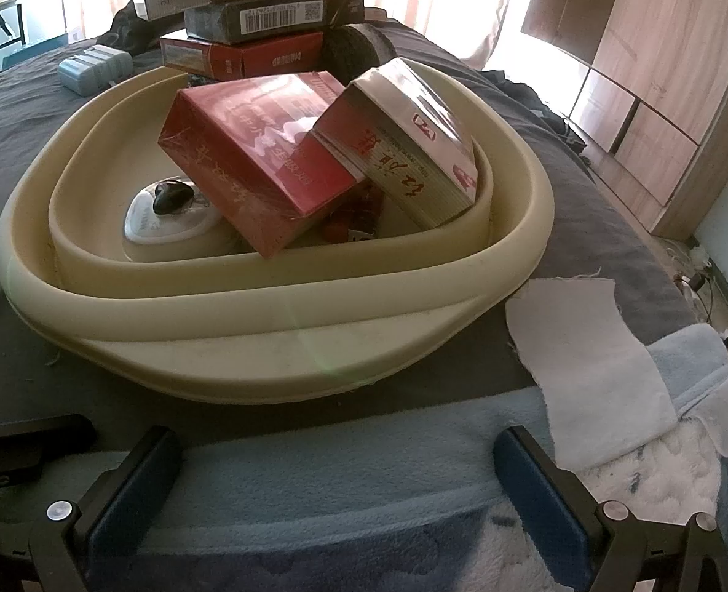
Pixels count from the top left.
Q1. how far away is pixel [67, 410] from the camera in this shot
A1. Roughly 12.0 cm.

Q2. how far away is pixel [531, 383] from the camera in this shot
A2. Roughly 15.9 cm.

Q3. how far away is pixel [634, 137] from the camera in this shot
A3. Roughly 163.7 cm.

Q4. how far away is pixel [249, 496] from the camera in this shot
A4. Roughly 11.1 cm.

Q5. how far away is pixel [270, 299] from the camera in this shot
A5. Roughly 10.2 cm.

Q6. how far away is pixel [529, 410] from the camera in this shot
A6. Roughly 14.9 cm.

